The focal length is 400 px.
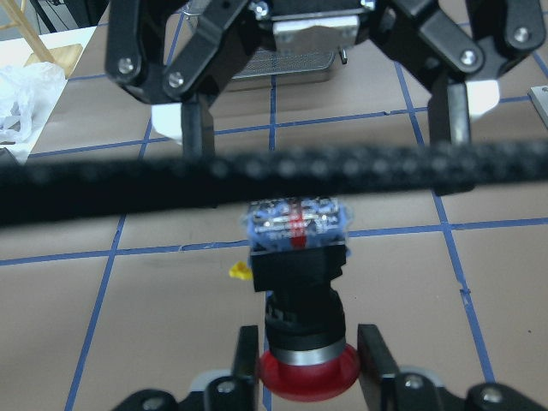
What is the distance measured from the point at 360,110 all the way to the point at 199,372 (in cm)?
49.0

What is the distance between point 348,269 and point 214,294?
179 millimetres

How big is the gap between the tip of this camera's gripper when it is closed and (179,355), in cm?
37.1

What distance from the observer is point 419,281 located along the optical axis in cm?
49.5

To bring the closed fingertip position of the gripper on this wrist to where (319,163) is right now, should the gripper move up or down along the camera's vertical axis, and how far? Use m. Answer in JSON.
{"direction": "up", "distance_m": 0.070}

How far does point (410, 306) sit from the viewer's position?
0.477 metres

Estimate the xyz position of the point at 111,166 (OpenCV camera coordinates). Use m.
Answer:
(-0.045, -0.011, 0.109)

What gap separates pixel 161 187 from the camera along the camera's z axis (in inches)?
4.41

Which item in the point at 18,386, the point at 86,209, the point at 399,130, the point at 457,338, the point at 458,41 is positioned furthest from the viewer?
the point at 399,130

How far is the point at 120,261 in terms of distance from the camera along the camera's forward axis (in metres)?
0.581

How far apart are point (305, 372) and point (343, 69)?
28.43 inches

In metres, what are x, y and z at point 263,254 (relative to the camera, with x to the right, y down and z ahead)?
(-0.004, 0.015, 0.127)

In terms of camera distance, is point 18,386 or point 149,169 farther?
point 18,386

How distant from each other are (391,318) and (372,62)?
20.18 inches

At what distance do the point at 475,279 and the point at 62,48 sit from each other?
111.1 cm

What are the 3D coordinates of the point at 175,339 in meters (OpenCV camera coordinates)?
(-0.127, 0.166, 0.498)

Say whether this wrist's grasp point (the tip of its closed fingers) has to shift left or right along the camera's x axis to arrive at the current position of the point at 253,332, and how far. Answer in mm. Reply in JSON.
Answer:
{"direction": "left", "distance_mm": 21}

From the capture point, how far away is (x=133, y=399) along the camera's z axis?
106mm

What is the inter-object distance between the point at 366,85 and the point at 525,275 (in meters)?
0.421

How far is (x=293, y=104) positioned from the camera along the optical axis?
73.2 centimetres

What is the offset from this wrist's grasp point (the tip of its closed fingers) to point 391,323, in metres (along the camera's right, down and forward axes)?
(0.124, 0.080, 0.309)

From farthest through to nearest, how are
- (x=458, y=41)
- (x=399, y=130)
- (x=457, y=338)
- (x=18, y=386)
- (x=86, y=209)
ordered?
(x=399, y=130) > (x=18, y=386) > (x=457, y=338) > (x=458, y=41) > (x=86, y=209)

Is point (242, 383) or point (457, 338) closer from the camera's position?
point (242, 383)

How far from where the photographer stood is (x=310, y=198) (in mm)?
127

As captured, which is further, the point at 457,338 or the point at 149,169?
the point at 457,338

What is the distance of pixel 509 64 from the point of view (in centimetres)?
14.0

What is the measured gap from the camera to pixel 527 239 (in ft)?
1.661
